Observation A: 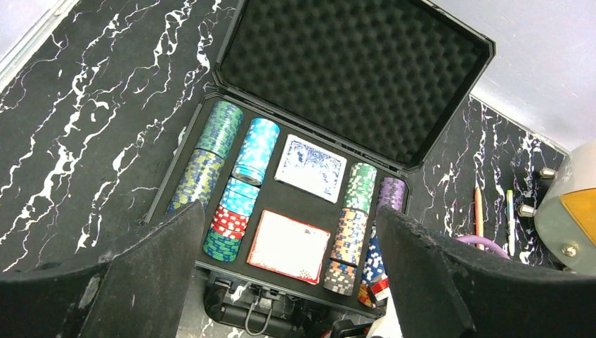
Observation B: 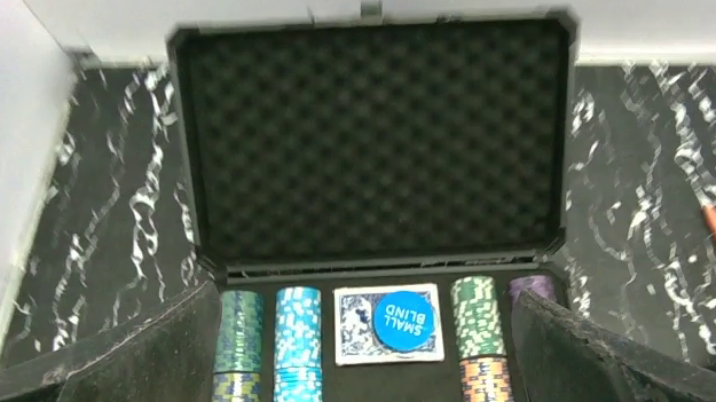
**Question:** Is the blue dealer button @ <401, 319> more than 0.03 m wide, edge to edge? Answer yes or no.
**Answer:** Yes

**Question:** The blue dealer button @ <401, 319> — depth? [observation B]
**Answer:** Approximately 0.408 m

